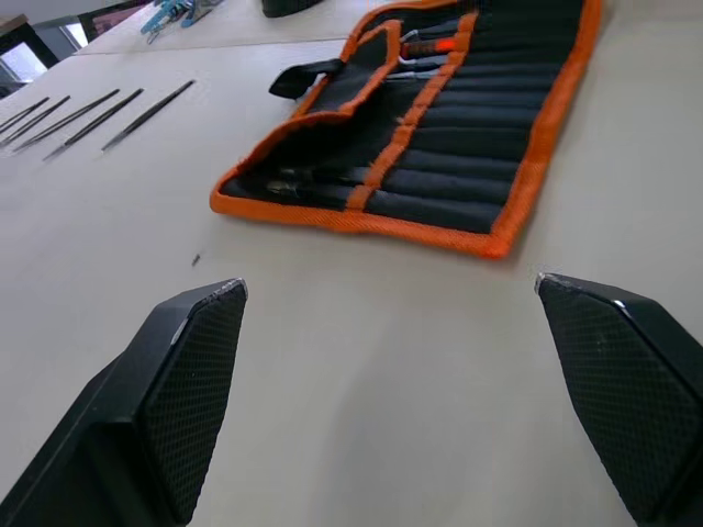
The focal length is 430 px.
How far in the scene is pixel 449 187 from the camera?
18.0 cm

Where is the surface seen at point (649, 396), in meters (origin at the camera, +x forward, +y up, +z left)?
(0.064, -0.021, -0.046)

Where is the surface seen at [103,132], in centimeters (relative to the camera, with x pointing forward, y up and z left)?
(39.5, 11.9, 22.7)

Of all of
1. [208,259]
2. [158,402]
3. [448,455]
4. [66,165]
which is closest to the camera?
[158,402]

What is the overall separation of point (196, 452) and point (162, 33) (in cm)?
64.3

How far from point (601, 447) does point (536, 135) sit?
0.463 ft

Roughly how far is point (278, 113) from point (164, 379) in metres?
0.260

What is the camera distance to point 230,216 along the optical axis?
0.751 ft

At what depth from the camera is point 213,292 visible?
0.281 feet

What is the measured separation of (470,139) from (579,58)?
0.247 ft

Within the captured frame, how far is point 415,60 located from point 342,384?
0.696 ft

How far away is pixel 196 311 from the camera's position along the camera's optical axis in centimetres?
7.5

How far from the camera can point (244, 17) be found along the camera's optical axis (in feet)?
1.597

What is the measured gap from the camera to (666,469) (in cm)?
6.1

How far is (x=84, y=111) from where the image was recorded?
0.457 metres

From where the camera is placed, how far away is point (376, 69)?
268mm

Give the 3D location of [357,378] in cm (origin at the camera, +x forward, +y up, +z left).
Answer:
(13.8, -3.8, -0.3)

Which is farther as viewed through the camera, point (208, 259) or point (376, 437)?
point (208, 259)

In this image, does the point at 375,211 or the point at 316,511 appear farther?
the point at 375,211

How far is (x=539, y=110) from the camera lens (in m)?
0.193

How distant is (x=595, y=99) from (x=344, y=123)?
12.0 centimetres

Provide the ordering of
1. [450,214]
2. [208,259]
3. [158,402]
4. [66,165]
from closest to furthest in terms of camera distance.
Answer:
[158,402], [450,214], [208,259], [66,165]
